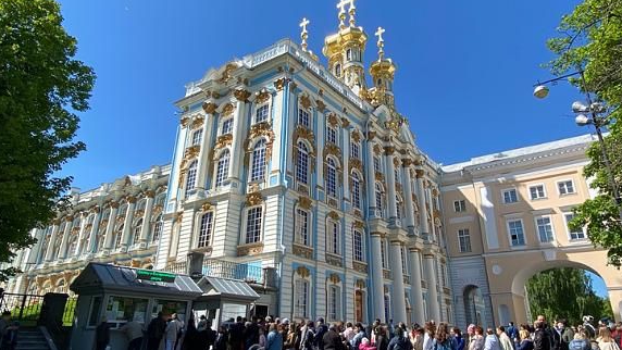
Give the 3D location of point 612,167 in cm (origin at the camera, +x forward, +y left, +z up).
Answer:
(1030, -760, 17)

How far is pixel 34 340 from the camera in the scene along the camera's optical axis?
13.8 m

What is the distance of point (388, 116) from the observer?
37.6m

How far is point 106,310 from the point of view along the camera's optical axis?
43.9 ft

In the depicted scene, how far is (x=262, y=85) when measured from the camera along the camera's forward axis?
2875 centimetres

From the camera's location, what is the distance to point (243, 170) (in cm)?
2659

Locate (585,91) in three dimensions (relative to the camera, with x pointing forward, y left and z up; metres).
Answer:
(10.23, -6.81, 2.05)

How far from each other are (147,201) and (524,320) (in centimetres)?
3743

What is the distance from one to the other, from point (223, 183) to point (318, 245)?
701cm

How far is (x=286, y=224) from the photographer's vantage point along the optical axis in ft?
76.4

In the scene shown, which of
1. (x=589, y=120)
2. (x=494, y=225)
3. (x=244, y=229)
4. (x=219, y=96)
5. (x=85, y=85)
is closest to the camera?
(x=589, y=120)

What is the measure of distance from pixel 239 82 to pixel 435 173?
2487 centimetres

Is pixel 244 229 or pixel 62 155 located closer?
pixel 62 155

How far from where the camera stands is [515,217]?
38.3 m

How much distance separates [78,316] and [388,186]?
24950 millimetres

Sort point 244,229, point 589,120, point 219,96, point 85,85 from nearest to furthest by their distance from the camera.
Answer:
point 589,120 < point 85,85 < point 244,229 < point 219,96

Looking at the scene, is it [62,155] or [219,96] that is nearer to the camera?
[62,155]

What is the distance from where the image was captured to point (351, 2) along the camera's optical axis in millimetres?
45527

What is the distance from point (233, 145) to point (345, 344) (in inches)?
696

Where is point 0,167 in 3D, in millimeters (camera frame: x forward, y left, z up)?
(10836, 7931, 168)

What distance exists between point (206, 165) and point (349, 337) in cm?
1851

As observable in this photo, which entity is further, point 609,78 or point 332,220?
point 332,220

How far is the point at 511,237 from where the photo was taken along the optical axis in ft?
125
